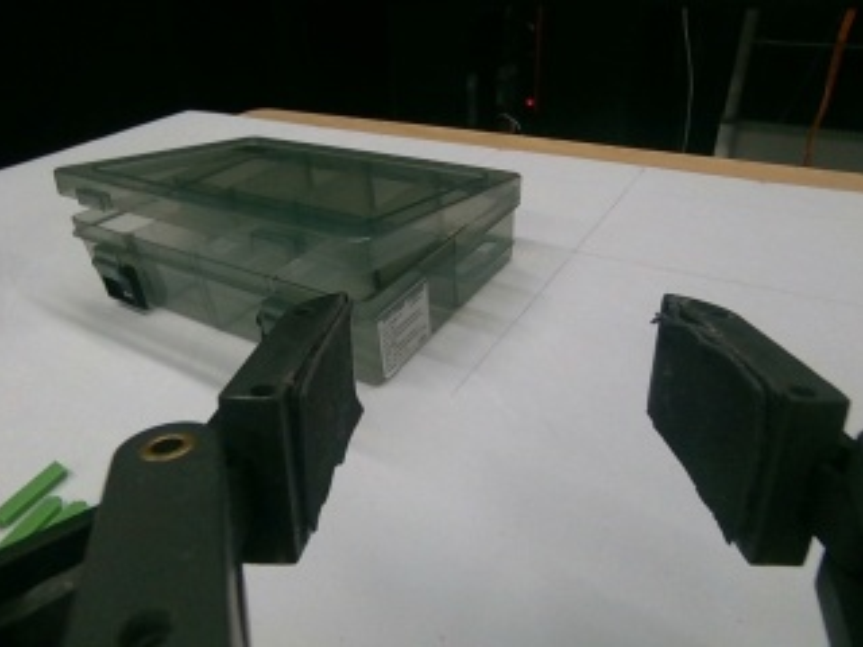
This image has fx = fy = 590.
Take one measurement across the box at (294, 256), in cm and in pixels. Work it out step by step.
Real size ≈ 20.6 cm
Endpoints: (77, 227), (483, 282)
Size in pixels = √((483 - 77)² + (282 - 227)²) = 410 px
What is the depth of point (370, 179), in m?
0.345
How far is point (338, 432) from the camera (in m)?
0.094
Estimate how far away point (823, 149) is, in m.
1.444
